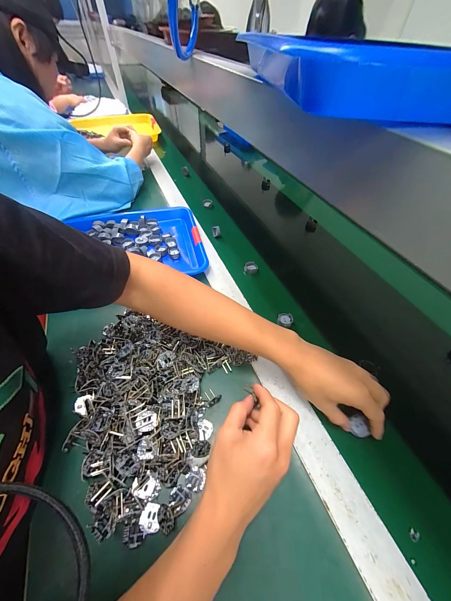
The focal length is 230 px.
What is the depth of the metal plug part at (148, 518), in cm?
24.3
